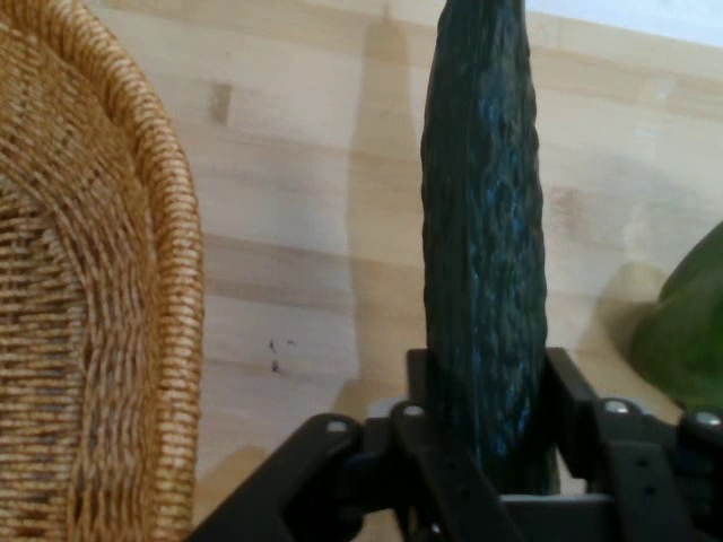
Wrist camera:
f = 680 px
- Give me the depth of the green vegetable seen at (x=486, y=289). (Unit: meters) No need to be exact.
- Around 0.16 meters
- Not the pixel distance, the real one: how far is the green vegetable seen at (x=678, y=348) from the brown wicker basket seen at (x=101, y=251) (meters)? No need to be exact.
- Around 0.20 meters
